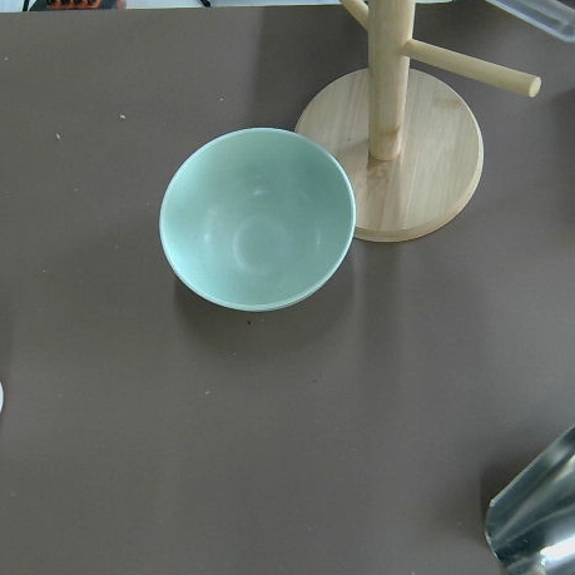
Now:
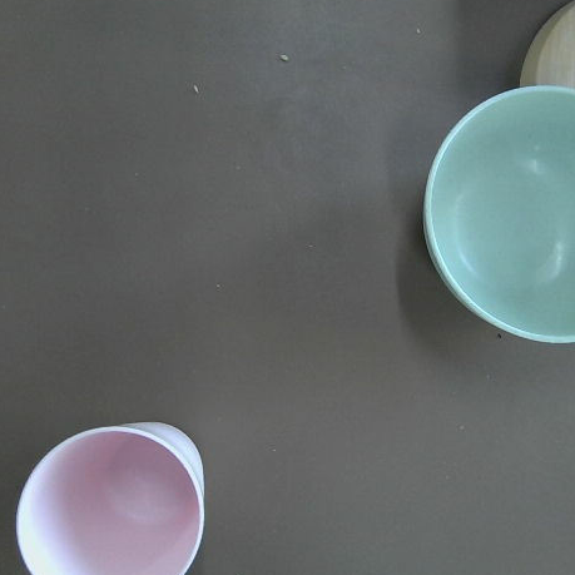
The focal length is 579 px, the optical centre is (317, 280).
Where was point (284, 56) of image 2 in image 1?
[123, 116]
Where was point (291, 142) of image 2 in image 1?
[116, 173]
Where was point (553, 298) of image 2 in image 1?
[280, 290]
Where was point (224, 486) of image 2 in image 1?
[19, 419]
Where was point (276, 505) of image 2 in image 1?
[53, 438]
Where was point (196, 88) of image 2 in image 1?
[58, 136]
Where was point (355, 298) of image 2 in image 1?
[142, 286]
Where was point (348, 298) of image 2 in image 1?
[137, 286]
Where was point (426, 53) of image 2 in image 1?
[225, 114]
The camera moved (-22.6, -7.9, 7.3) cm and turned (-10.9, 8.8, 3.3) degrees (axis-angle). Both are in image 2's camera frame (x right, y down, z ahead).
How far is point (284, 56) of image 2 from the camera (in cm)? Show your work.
In image 1: (123, 116)
Lens distortion: small
With the camera's turn undone = (123, 116) rotated by (10.9, -8.8, -3.3) degrees = (-17, -12)
Shift in x = -17 − 284 = -301 px
Pixels from centre = -17 − 317 = -334 px
Depth = (focal length × move right − pixels from centre × move ahead) ÷ shift = (579 × (-22.6) − (-334) × 7.3) ÷ (-301) = (-13085.4 − (-2438.2)) ÷ (-301) = -10647.2 ÷ (-301) = 35.4 cm
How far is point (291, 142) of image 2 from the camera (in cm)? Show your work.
In image 1: (116, 173)
Lens distortion: small
With the camera's turn undone = (116, 173) rotated by (10.9, -8.8, -3.3) degrees = (-16, 57)
Shift in x = -16 − 291 = -307 px
Pixels from centre = -16 − 317 = -333 px
Depth = (focal length × move right − pixels from centre × move ahead) ÷ shift = (579 × (-22.6) − (-333) × 7.3) ÷ (-307) = (-13085.4 − (-2430.9)) ÷ (-307) = -10654.5 ÷ (-307) = 34.7 cm
